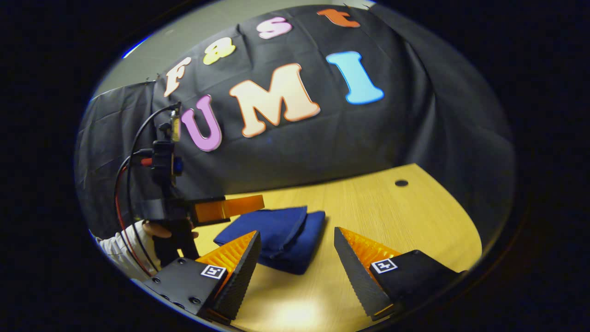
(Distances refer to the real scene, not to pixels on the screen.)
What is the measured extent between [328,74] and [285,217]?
2.158ft

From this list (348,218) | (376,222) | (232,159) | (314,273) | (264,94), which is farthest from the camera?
(232,159)

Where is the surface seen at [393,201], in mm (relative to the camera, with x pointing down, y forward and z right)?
(115, 391, 315)

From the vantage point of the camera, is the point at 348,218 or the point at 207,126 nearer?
the point at 348,218

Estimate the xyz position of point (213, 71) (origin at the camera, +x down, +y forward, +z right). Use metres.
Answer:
(-0.618, 0.538, -0.454)

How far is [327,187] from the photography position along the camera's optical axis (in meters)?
0.619

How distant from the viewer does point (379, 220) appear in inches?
13.56

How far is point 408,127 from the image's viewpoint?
51.7 cm

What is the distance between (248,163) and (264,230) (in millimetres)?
412

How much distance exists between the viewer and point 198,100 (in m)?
0.602

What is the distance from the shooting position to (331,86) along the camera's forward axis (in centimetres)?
51.5

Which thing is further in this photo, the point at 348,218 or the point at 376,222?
the point at 348,218

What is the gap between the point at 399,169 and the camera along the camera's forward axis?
560 mm

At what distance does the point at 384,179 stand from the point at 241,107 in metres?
0.730

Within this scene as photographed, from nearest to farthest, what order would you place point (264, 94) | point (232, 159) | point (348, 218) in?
point (348, 218)
point (264, 94)
point (232, 159)

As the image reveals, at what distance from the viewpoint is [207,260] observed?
0.253ft

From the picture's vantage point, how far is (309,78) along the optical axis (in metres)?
0.518

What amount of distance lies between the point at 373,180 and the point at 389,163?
0.148m

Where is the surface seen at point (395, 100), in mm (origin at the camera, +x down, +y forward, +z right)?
(-351, 478, 443)

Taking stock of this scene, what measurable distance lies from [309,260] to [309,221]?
0.135 m

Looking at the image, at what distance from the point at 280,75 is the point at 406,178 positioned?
0.736 meters

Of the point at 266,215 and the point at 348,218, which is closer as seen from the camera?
the point at 348,218

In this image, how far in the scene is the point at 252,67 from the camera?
1.749 feet
